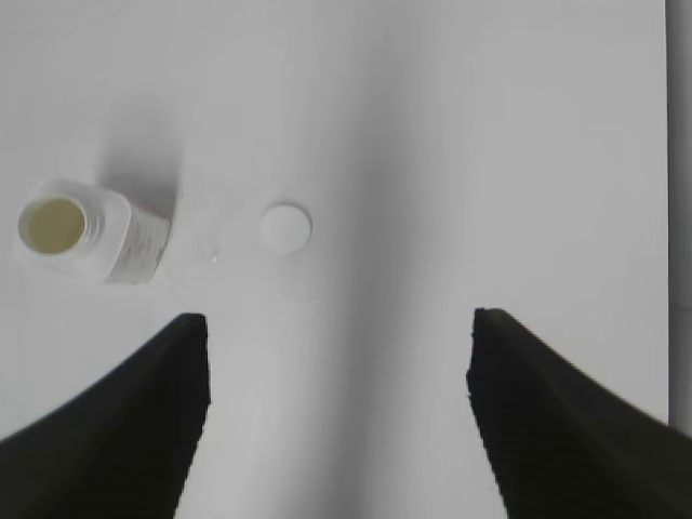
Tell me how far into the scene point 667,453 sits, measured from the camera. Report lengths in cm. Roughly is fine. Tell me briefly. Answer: Relative to the camera, point 667,453 sits at a depth of 7 centimetres.
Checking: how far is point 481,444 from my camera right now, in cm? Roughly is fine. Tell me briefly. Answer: From the lens, point 481,444 is about 41 centimetres away.
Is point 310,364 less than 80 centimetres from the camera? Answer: Yes.
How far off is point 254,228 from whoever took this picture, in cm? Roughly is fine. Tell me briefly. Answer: The estimated depth of point 254,228 from the camera is 41 centimetres.
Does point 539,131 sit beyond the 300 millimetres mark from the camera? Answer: Yes.
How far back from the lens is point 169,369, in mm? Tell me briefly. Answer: From where the picture was taken, point 169,369 is about 95 millimetres away.
